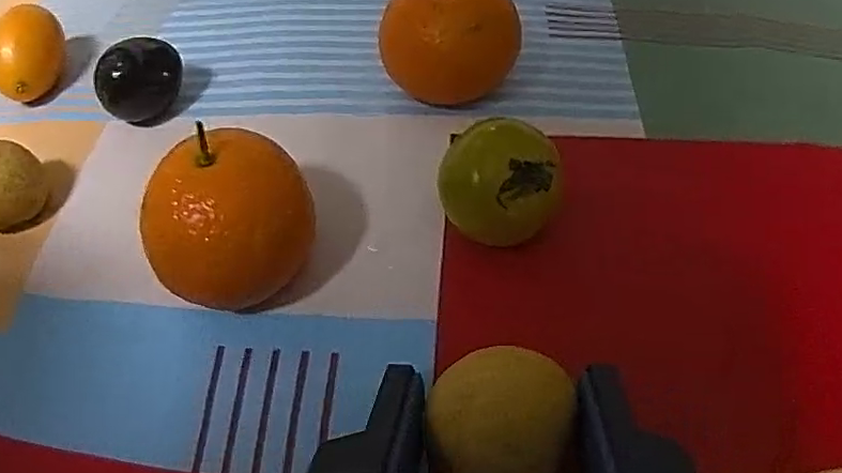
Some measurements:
In three-dimensional space, how far apart are the patchwork cloth @ (758, 285) and the yellow fruit @ (501, 418)? A rough figure will do.
Answer: 82 millimetres
Before I pick it up, is the green fruit @ (501, 180) wider than 70 millimetres? Answer yes or no.
Answer: no
Could you figure out which of the green fruit @ (501, 180) and the yellow fruit @ (501, 418) is farther away?
Answer: the green fruit
How far into the scene is the patchwork cloth @ (758, 285), counting from the camera? A rough figure will do.
Answer: 154 millimetres
